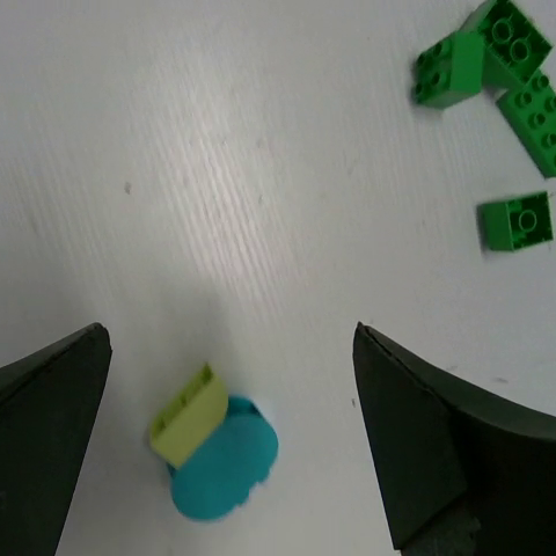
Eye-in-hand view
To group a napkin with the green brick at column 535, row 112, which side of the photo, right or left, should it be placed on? Right.
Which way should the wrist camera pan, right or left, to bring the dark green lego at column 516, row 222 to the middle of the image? Right.
